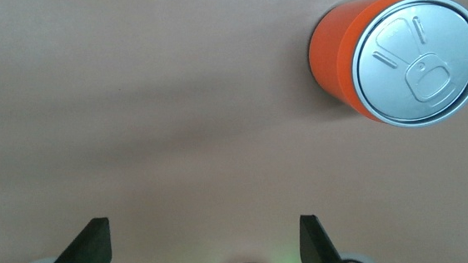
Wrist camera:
To line the gripper up with the can at [401, 57] in its own frame, it must move 9.0 cm up.
The approach depth from the fingertips to the can at [401, 57] is about 24.1 cm.
Horizontally, the can at [401, 57] is offset from the gripper to the right.
